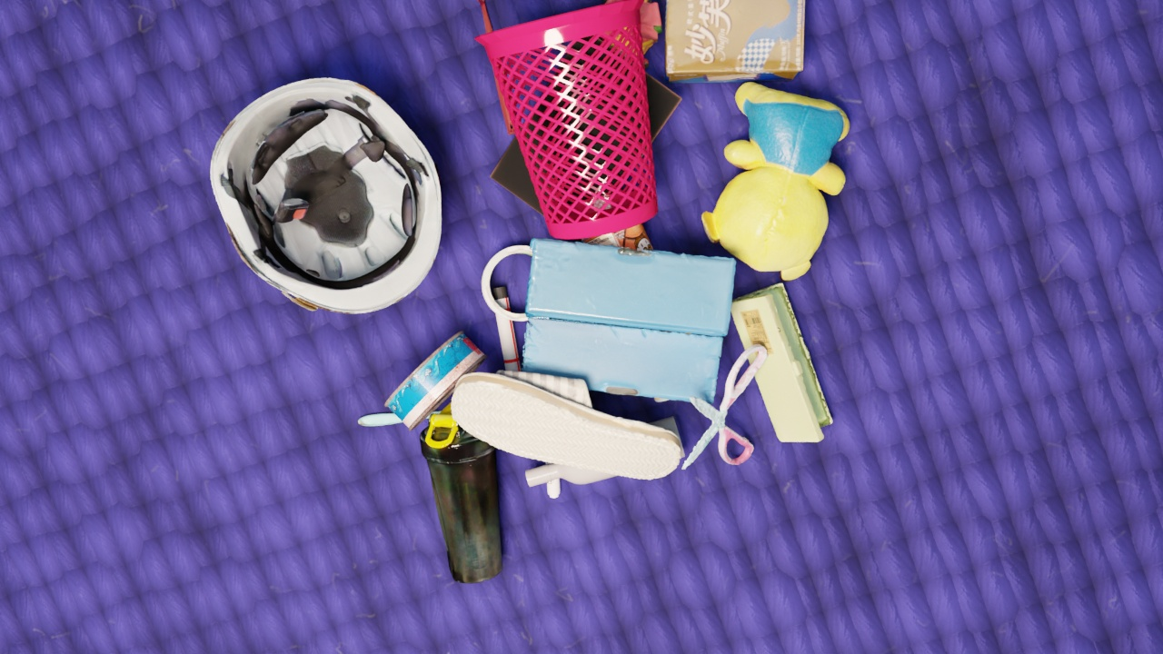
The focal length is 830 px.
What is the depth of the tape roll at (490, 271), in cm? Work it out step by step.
Opposite edges: (516, 245), (510, 321)
Actual span across the line of sight: about 9.5 cm
Apparent span = sqrt((516 - 510)^2 + (321 - 245)^2) = 76 px
Distance = focal length * actual span / apparent span = 830 * 9.5 / 76 = 103.8 cm
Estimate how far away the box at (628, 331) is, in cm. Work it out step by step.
Opposite edges: (524, 311), (727, 331)
Actual span across the line of sight: about 23.1 cm
Apparent span = sqrt((727 - 524)^2 + (331 - 311)^2) = 204 px
Distance = focal length * actual span / apparent span = 830 * 23.1 / 204 = 94.0 cm
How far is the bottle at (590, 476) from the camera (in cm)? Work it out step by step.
Opposite edges: (528, 486), (677, 429)
Actual span across the line of sight: about 19.8 cm
Apparent span = sqrt((677 - 528)^2 + (486 - 429)^2) = 160 px
Distance = focal length * actual span / apparent span = 830 * 19.8 / 160 = 102.7 cm
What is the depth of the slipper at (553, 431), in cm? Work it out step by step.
Opposite edges: (451, 400), (683, 447)
Actual span across the line of sight: about 27.3 cm
Apparent span = sqrt((683 - 451)^2 + (447 - 400)^2) = 237 px
Distance = focal length * actual span / apparent span = 830 * 27.3 / 237 = 95.6 cm
